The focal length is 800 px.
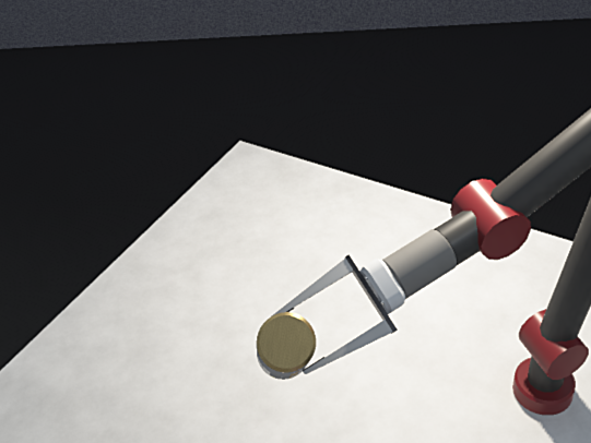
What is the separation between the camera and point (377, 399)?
1.25 meters

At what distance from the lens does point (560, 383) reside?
3.908 ft

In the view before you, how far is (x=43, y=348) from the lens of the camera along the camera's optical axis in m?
1.38

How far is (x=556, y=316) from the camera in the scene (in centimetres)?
110.4

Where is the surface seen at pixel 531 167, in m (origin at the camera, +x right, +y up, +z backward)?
(0.282, 0.065, -0.944)

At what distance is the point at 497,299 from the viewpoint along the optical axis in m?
1.39

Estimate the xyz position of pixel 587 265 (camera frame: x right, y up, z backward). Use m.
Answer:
(0.384, -0.058, -1.037)

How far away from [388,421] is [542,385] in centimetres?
23.8

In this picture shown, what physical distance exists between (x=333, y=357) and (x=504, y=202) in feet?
0.91

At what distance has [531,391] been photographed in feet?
3.94

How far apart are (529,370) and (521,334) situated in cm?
7.0

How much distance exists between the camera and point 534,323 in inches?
45.52

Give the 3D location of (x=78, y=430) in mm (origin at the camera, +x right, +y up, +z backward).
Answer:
(-332, -320, -1249)

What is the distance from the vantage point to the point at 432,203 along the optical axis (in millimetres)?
1593

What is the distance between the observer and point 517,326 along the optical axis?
134.0cm
